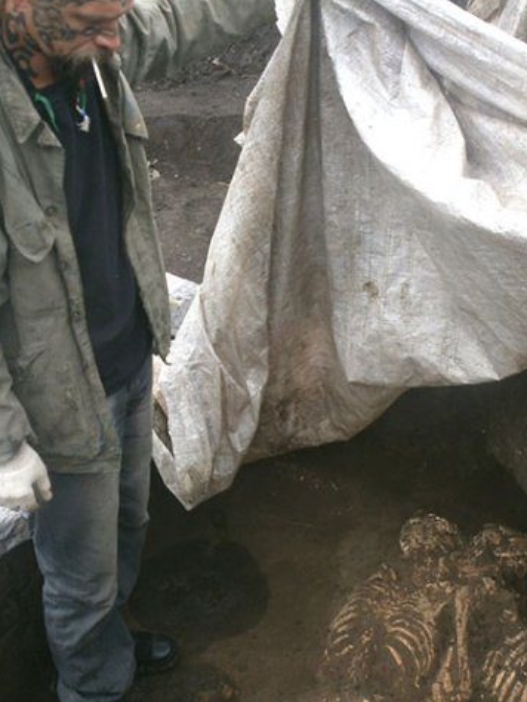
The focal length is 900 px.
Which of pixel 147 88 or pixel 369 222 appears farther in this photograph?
pixel 147 88

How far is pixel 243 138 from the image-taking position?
2.40 m

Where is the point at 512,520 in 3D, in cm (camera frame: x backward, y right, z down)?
(-263, 74, 51)

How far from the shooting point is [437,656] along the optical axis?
7.75ft

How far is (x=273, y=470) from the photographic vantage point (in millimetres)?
3001

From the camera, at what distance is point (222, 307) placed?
8.06ft

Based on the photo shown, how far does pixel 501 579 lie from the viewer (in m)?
2.51

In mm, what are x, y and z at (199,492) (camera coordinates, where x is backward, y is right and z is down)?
(-2644, -189, 417)

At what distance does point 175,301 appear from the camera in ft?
10.4

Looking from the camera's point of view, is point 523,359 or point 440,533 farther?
point 440,533

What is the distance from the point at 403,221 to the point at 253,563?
1.19 meters

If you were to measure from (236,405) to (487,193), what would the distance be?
3.10ft

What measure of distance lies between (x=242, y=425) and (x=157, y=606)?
64cm

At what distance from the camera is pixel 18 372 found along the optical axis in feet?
5.81

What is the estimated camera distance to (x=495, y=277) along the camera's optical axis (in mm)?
2107

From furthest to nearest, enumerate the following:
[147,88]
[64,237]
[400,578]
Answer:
[147,88] → [400,578] → [64,237]

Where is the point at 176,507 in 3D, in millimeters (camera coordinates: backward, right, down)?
(-2945, -284, 514)

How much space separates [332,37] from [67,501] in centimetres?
127

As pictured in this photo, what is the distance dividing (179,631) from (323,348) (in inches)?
37.2

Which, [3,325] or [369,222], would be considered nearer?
[3,325]

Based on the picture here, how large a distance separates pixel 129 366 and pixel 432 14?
1.04 m

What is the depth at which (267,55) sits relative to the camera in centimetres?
523

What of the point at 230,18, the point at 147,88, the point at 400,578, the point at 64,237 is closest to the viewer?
the point at 64,237
